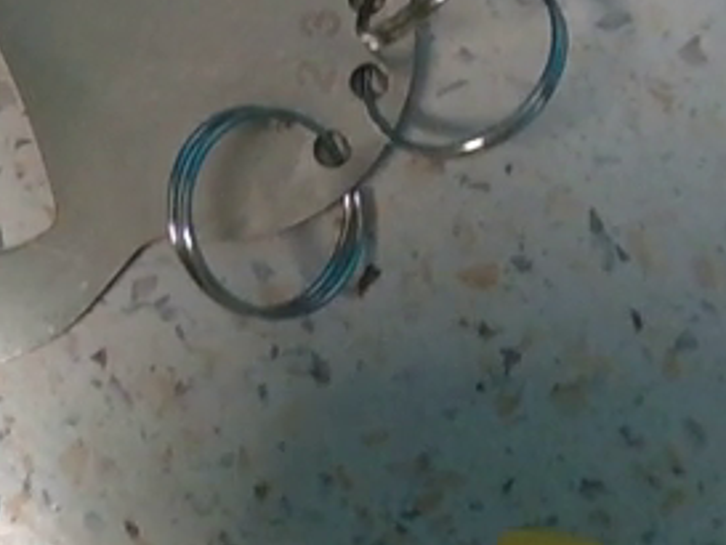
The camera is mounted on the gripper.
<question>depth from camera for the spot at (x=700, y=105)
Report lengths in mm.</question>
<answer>Roughly 117 mm.</answer>
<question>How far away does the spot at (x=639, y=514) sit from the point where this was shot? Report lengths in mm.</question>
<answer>Approximately 119 mm.</answer>
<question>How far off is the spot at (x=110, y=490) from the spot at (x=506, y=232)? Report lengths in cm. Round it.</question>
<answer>5 cm</answer>
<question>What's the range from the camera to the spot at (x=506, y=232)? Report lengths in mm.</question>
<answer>Somewhere near 118 mm.</answer>
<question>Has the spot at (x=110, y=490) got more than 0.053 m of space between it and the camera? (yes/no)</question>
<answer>Yes</answer>
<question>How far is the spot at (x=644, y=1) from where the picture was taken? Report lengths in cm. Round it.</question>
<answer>The camera is 12 cm from the spot at (x=644, y=1).</answer>
